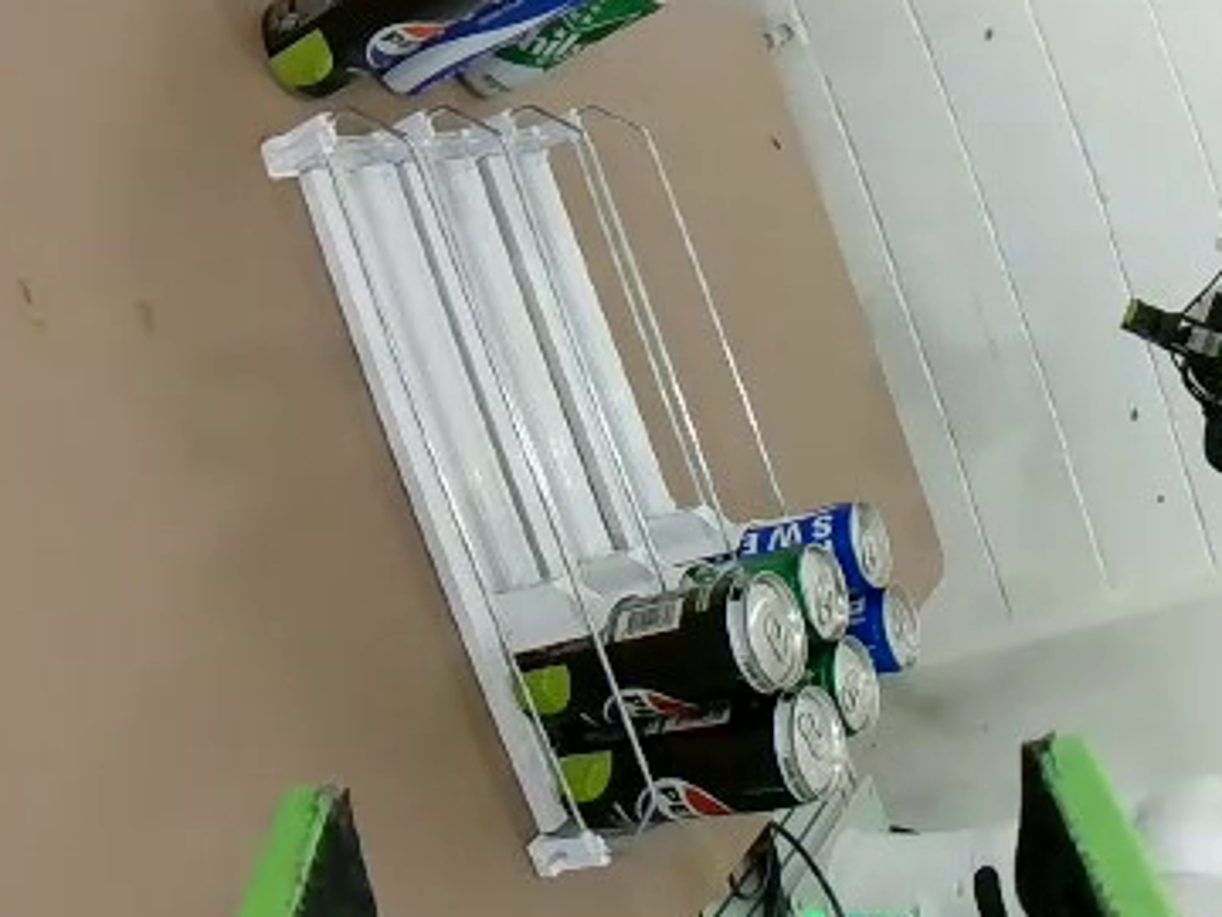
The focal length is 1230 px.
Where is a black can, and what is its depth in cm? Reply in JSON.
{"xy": [765, 752], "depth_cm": 52.6}
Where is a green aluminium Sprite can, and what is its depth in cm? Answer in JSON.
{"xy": [809, 565], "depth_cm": 60.4}
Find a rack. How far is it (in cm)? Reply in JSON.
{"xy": [551, 514], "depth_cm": 65.6}
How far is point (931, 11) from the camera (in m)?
2.113
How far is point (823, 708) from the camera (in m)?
0.560
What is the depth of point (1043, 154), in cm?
208.9
